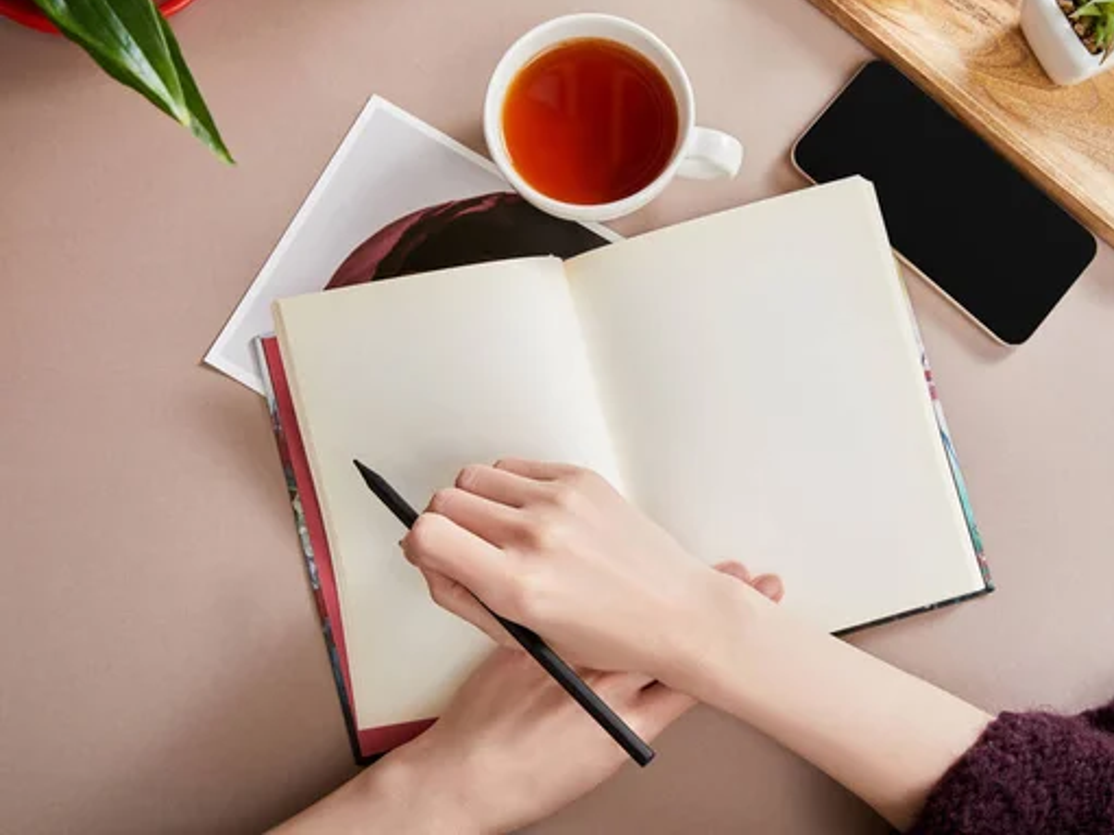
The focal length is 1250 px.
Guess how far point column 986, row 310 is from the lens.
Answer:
60.0 cm
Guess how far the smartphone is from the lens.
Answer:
60.4 cm
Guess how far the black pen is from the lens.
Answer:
52.2 cm
